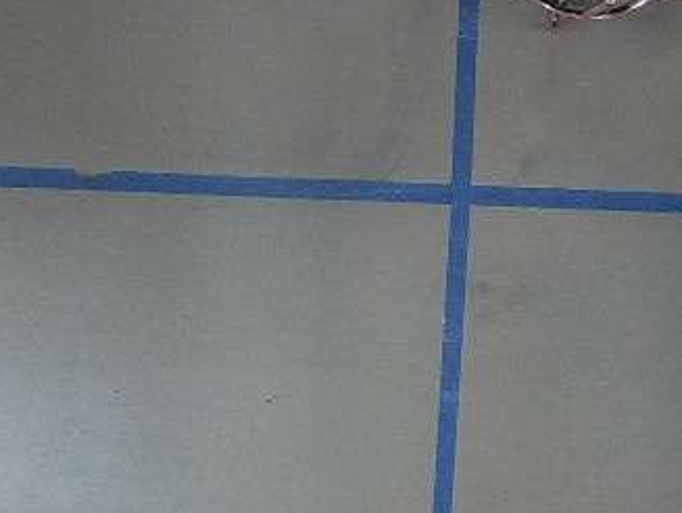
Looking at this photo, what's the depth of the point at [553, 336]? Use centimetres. 48.7
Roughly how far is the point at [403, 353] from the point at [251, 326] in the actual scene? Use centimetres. 7.8
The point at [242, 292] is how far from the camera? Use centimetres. 48.8
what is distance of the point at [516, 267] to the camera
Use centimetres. 48.3
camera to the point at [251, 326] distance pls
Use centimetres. 49.0
